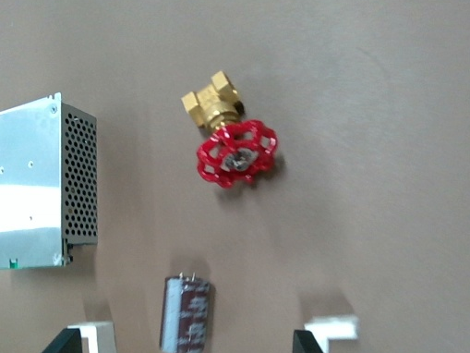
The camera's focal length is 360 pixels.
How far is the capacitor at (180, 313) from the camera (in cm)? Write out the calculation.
Physical size: about 3.2 cm
Endpoints: (163, 312), (209, 317)
Apparent size = sqrt((209 - 163)^2 + (317 - 312)^2) = 46 px
Distance from the camera = focal length * physical size / apparent size = 360 * 3.2 / 46 = 25.0 cm
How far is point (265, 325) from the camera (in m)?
0.231
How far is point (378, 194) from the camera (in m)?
0.212
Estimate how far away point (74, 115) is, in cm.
28.0
